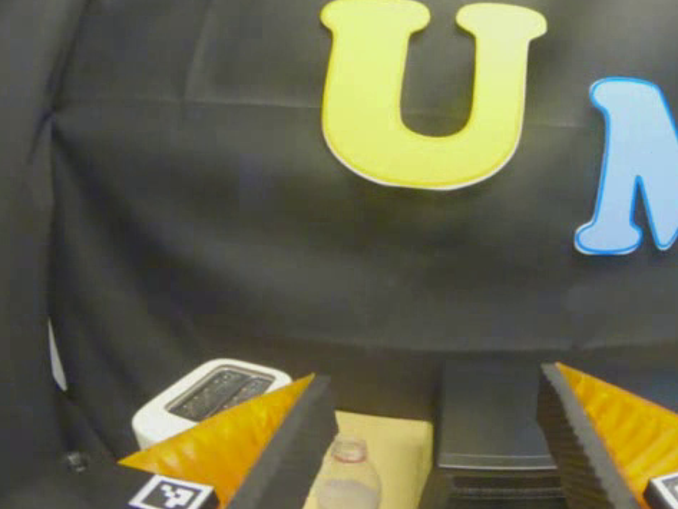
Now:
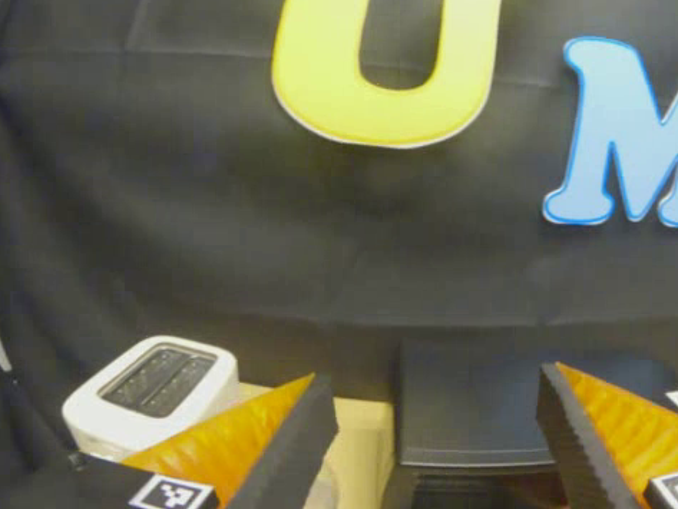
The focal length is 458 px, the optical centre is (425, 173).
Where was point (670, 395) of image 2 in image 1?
out of view
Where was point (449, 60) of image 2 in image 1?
[483, 108]
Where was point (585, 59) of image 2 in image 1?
[610, 99]
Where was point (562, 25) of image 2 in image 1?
[587, 66]
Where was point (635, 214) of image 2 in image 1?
[663, 243]
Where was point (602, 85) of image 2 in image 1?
[627, 123]
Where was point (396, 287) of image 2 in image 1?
[439, 315]
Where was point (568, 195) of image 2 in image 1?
[598, 228]
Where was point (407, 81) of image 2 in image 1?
[446, 128]
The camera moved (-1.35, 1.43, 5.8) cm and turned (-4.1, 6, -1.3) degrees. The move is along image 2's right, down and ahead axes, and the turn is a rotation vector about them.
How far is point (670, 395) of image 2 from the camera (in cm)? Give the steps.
Match in image 1: out of view, so can't triangulate
Depth ≈ 40.0 cm
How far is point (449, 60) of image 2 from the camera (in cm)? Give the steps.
Match in image 1: (483, 108)
Lens distortion: too large to triangulate
Depth ≈ 62.5 cm
